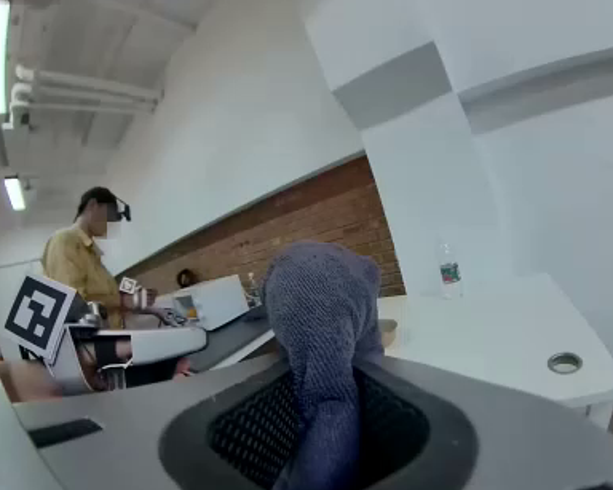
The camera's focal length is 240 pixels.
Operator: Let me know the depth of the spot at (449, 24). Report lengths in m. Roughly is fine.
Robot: 0.63 meters.
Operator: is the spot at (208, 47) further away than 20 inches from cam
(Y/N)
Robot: Y.
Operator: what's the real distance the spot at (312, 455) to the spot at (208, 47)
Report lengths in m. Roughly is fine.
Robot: 2.19 meters.
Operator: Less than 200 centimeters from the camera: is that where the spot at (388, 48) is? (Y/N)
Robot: Y.
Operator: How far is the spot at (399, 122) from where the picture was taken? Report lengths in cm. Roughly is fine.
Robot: 82 centimeters.
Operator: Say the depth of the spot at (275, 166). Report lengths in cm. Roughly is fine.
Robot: 126 centimeters.
